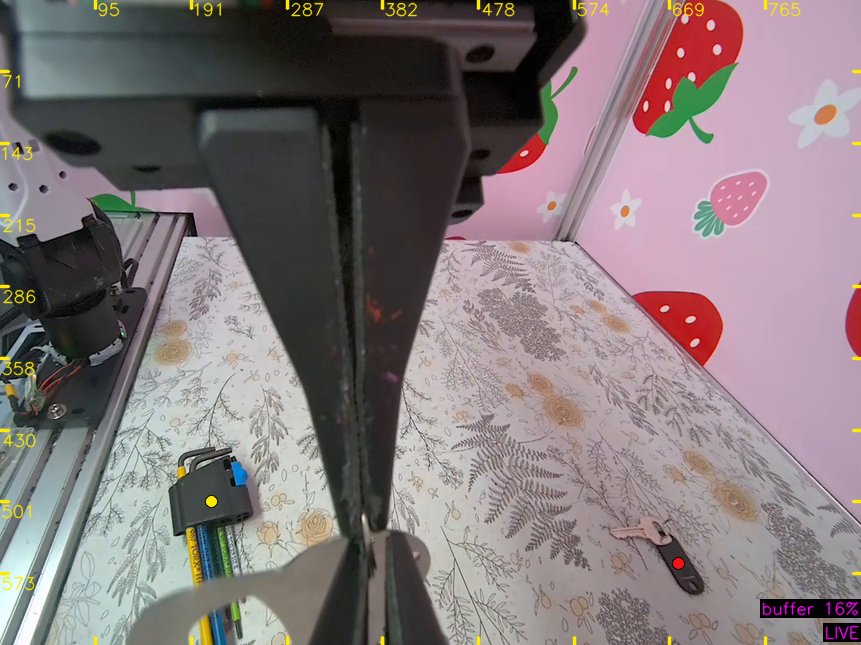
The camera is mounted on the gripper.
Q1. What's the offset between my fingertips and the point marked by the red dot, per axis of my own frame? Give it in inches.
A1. 10.4 inches right, 9.3 inches down, 6.3 inches forward

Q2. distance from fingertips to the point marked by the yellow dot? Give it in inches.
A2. 10.7 inches

